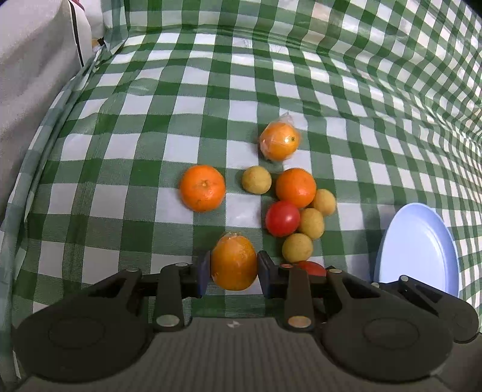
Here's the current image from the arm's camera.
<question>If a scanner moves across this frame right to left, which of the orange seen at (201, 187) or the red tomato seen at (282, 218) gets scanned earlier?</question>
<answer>the red tomato</answer>
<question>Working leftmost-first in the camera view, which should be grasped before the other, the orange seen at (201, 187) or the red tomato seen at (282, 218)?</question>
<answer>the orange</answer>
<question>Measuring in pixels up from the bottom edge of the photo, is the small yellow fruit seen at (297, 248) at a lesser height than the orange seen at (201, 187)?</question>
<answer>yes</answer>
